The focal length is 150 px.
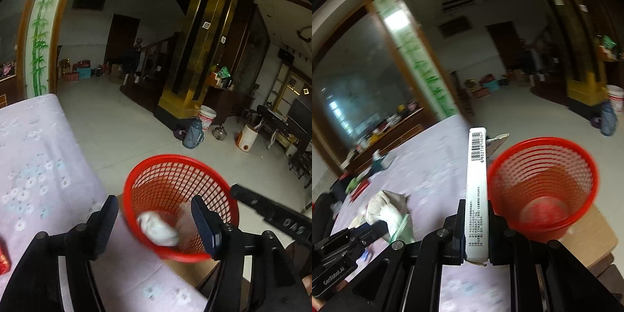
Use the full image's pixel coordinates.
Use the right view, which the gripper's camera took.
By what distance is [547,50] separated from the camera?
215.3 cm

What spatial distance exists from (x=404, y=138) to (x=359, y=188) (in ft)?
2.246

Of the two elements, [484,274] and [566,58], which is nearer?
[484,274]

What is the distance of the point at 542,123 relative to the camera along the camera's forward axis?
1.740 metres

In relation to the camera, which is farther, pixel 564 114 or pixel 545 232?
pixel 564 114

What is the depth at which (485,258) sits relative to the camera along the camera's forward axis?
0.069m

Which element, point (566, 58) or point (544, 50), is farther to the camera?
point (544, 50)

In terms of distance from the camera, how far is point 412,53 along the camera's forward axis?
1.019 metres

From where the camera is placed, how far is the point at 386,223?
143 mm

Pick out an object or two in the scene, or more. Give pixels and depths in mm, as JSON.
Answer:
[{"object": "flat white box", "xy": [476, 189], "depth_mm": 99}]

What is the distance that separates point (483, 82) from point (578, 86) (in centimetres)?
321.8

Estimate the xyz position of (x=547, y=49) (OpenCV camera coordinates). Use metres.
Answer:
(1.607, -2.257, 2.131)

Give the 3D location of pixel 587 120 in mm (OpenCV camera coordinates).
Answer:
(1500, -487, 1385)

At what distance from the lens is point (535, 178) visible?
12.96 inches

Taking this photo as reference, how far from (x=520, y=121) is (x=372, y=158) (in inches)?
76.71

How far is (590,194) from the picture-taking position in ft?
0.522

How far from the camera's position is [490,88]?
3.997 meters

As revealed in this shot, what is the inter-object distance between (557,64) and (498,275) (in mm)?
3368
